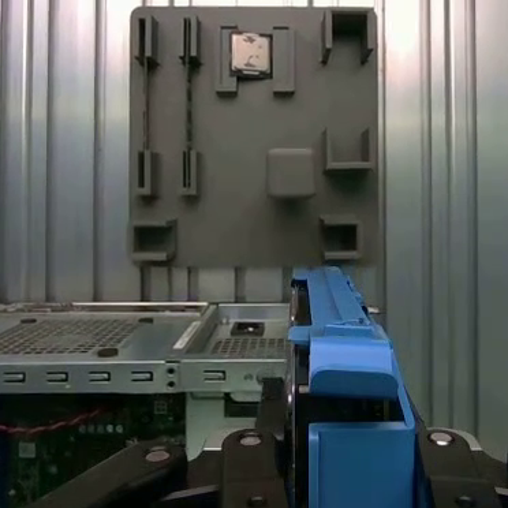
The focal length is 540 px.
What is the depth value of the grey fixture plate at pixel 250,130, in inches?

The grey fixture plate at pixel 250,130 has a depth from the camera of 17.8 inches.

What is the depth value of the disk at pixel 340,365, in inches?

The disk at pixel 340,365 has a depth from the camera of 4.5 inches.

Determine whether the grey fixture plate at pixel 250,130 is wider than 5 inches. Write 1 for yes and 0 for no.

1

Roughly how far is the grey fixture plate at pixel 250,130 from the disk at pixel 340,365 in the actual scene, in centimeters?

The Euclidean distance from the grey fixture plate at pixel 250,130 to the disk at pixel 340,365 measures 35.4 centimeters.

